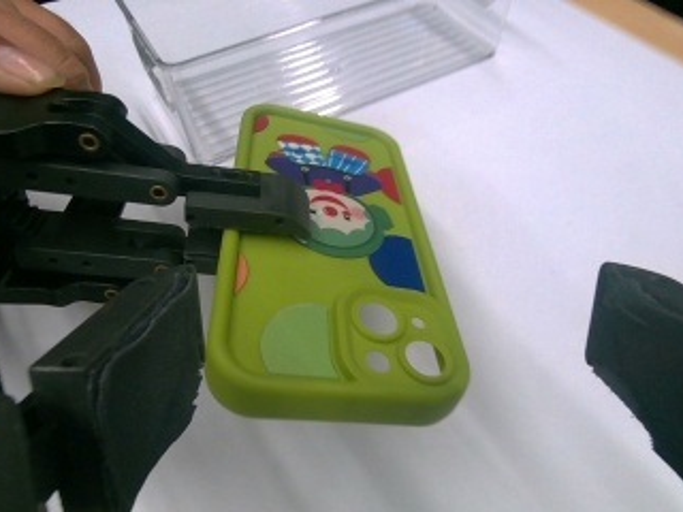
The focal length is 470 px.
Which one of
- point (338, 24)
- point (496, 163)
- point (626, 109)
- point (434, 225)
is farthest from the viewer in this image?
point (338, 24)

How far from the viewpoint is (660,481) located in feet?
0.625

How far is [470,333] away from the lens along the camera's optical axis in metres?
0.230

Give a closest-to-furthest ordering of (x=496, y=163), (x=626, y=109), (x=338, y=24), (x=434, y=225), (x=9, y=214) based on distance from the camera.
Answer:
1. (x=9, y=214)
2. (x=434, y=225)
3. (x=496, y=163)
4. (x=626, y=109)
5. (x=338, y=24)

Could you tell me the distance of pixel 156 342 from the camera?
0.228 feet

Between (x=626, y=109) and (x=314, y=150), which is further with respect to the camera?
(x=626, y=109)

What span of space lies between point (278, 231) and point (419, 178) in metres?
0.153

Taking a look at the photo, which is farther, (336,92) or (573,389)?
(336,92)

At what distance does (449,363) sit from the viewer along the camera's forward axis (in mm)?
143

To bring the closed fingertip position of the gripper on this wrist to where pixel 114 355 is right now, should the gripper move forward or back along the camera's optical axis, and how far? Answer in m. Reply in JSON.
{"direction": "back", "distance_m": 0.052}

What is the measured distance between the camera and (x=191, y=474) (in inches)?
7.73

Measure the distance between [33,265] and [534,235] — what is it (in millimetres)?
241

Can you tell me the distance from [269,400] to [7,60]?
12.1 centimetres

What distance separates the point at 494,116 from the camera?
0.323 m

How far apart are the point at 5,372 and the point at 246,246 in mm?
152

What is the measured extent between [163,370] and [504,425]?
0.579ft

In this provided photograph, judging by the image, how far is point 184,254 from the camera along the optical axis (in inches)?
6.23

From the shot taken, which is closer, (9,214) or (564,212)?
(9,214)

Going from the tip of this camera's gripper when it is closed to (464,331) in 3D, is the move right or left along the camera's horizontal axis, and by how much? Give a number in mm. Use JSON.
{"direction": "right", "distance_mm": 49}

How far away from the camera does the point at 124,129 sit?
5.31 inches

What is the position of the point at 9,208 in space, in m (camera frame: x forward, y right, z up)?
(0.158, -0.111, 0.016)

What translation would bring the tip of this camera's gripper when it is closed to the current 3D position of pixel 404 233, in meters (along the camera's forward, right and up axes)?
(0.071, 0.013, 0.015)

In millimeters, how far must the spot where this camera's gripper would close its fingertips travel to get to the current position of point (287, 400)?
44

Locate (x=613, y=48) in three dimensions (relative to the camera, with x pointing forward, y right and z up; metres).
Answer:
(0.370, 0.223, 0.170)

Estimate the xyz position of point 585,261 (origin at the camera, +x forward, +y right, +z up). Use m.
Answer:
(0.253, 0.136, -0.003)

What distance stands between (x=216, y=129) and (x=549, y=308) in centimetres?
23.5

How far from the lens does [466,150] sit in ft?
0.995
